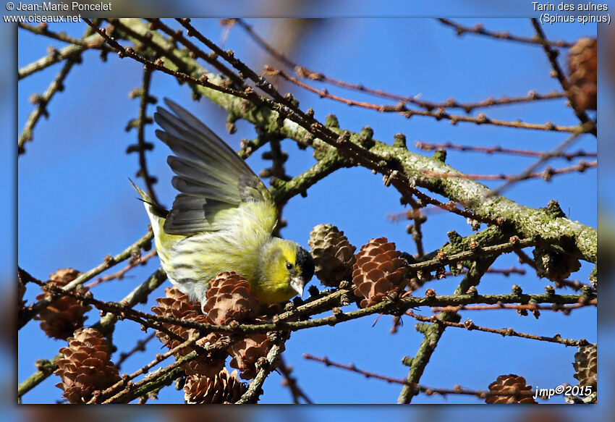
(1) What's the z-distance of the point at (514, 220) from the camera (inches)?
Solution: 16.7 inches from the camera.
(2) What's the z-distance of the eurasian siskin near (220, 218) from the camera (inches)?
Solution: 20.2 inches from the camera.
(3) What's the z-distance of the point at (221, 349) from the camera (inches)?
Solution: 15.0 inches from the camera.
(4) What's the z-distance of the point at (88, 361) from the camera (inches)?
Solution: 16.1 inches from the camera.
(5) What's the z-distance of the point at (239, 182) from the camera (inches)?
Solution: 20.0 inches from the camera.
